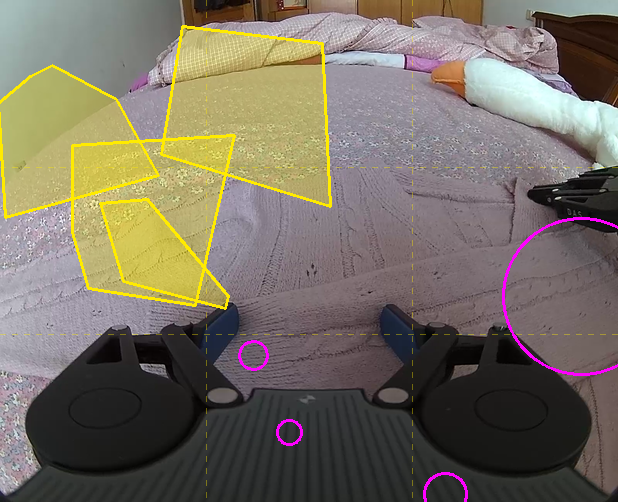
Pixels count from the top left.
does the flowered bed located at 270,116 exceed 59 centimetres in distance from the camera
no
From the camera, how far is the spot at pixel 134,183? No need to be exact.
28 centimetres
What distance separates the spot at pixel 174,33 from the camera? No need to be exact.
230 centimetres
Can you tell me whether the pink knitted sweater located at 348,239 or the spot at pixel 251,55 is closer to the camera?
the pink knitted sweater located at 348,239
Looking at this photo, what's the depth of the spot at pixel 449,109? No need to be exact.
46 centimetres
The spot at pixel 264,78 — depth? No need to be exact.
65 centimetres
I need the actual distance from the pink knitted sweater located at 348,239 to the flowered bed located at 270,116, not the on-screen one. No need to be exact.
30 centimetres
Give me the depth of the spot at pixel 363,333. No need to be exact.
14 centimetres
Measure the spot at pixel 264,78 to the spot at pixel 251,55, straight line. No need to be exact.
24 centimetres
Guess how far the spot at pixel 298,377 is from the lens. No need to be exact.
13 centimetres
